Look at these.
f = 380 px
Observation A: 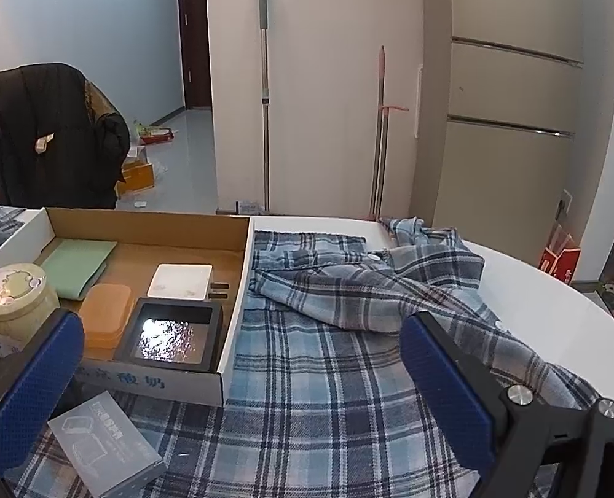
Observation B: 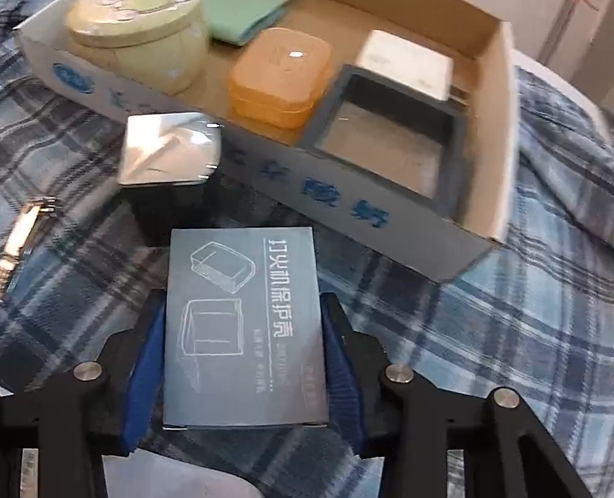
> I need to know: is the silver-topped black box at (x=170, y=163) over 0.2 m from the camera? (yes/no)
no
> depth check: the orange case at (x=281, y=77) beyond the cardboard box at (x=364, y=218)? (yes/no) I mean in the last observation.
yes
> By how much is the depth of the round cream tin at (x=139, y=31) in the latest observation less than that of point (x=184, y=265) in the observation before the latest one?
0.2 m
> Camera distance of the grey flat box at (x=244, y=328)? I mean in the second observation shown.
0.1 m
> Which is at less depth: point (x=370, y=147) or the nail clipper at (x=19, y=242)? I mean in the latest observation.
the nail clipper at (x=19, y=242)
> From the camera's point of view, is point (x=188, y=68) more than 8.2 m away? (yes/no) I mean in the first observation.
no
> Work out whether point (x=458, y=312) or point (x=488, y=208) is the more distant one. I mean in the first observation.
point (x=488, y=208)
